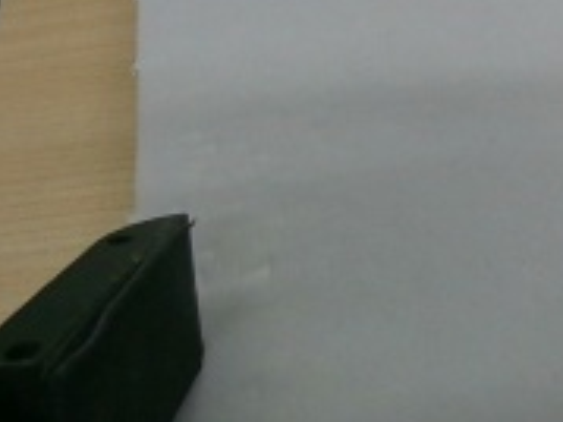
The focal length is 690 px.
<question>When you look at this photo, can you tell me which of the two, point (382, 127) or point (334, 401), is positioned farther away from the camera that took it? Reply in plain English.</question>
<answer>I think point (382, 127).</answer>
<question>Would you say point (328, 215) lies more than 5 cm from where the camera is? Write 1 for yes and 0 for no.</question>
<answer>1</answer>
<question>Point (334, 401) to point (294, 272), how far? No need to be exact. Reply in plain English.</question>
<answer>The distance is about 2 cm.</answer>
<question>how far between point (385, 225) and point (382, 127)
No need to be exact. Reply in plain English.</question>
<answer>They're about 2 cm apart.</answer>
